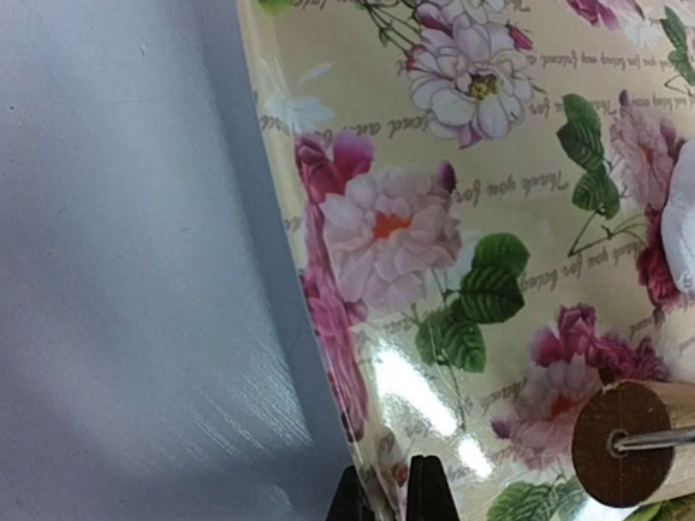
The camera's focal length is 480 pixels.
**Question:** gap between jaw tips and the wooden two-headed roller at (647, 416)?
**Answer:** 5.7 centimetres.

